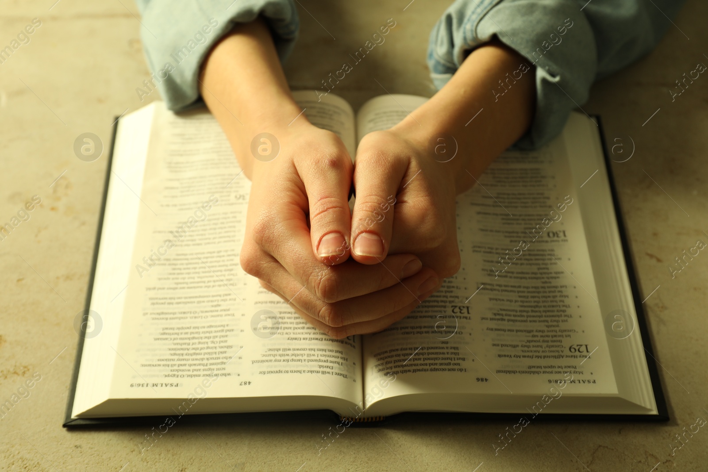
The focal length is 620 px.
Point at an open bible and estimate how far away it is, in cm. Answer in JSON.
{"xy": [430, 358], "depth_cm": 30.6}
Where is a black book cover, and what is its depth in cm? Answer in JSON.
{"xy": [394, 417], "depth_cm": 30.7}
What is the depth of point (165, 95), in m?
0.39
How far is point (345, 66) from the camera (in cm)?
43.7
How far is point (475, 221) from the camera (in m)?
0.35
